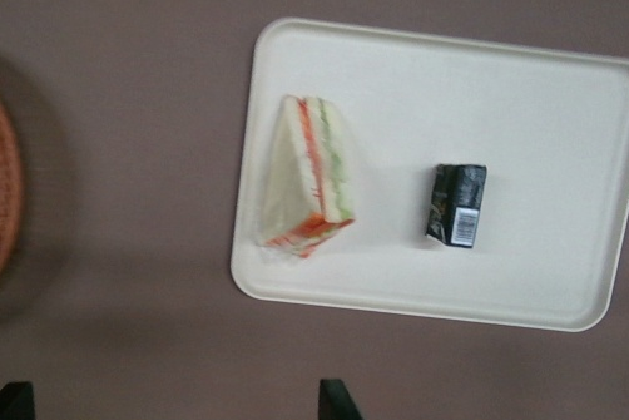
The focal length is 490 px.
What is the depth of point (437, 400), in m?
0.496
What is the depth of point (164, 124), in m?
0.464
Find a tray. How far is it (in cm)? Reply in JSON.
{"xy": [541, 107], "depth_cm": 46.0}
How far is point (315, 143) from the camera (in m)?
0.451
